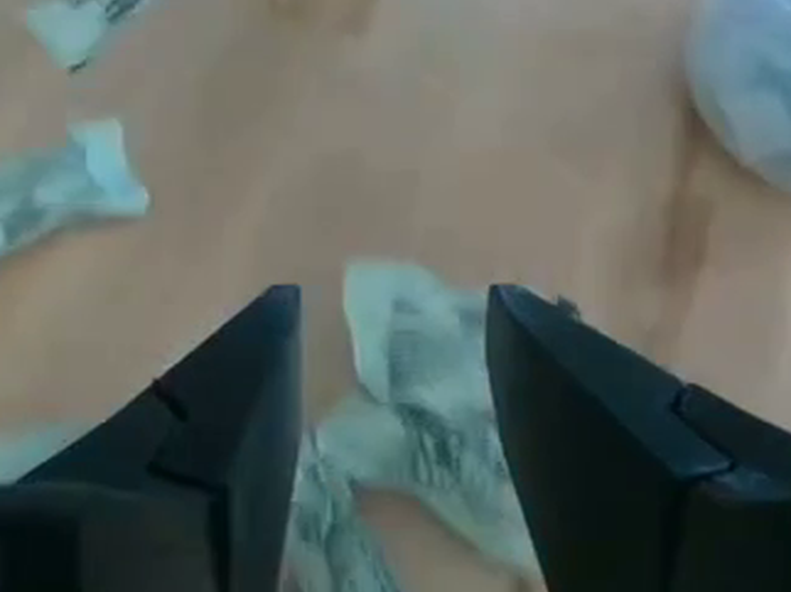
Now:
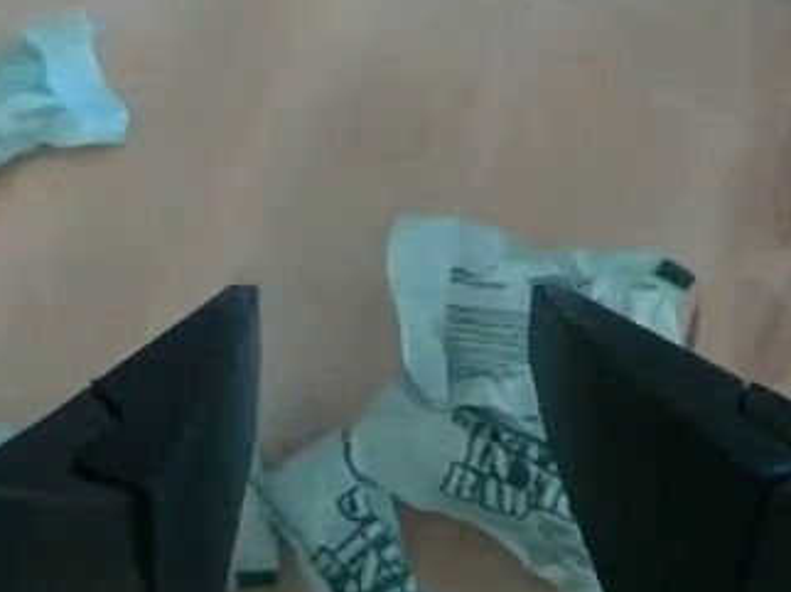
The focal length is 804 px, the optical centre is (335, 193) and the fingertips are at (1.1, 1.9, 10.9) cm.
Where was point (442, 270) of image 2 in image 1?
[386, 302]
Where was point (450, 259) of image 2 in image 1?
[393, 294]
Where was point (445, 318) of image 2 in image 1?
[389, 338]
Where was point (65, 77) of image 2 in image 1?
[100, 165]
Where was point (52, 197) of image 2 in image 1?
[89, 255]
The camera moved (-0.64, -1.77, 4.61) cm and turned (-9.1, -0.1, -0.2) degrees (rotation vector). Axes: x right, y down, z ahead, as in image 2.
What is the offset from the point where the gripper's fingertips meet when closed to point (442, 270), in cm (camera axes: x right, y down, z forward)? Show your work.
Match in image 1: (386, 302)
Lens distortion: small
Corrected for the turn = (386, 302) rotated by (9.1, 0.1, 0.2) degrees = (387, 174)
Disparity in y = 174 - 270 = -96 px
Pixels from centre = 174 - 193 = -19 px
Depth = (focal length · move down - pixels from centre · move ahead) / disparity = (804 · (-1.77) - (-19) · 4.61) / (-96) = (-1423.08 - (-87.59)) / (-96) = -1335.49 / (-96) = 13.9 cm
Right of the camera = (x - centre x) · depth / focal length = (442 - 335) · 13.9 / 804 = 1.8 cm
Down from the camera = (y - centre y) · depth / focal length = (270 - 193) · 13.9 / 804 = 1.3 cm
From the fingertips = (right, down, depth) - fingertips = (1.8, 1.3, 13.9) - (1.1, 1.9, 10.9) = (0.7, -0.6, 3.0) cm
Between the fingers? no
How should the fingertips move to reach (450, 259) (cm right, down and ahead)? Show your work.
Match in image 1: (393, 294)
Lens distortion: small
Corrected for the turn = (393, 294) rotated by (9.1, 0.1, 0.2) degrees = (394, 166)
Disparity in y = 166 - 259 = -93 px
Pixels from centre = 166 - 193 = -27 px
Depth = (focal length · move down - pixels from centre · move ahead) / disparity = (804 · (-1.77) - (-27) · 4.61) / (-93) = (-1423.08 - (-124.47)) / (-93) = -1298.61 / (-93) = 14.0 cm
Right of the camera = (x - centre x) · depth / focal length = (450 - 335) · 14.0 / 804 = 2.0 cm
Down from the camera = (y - centre y) · depth / focal length = (259 - 193) · 14.0 / 804 = 1.1 cm
From the fingertips = (right, down, depth) - fingertips = (2.0, 1.1, 14.0) - (1.1, 1.9, 10.9) = (0.9, -0.8, 3.1) cm
Between the fingers? no
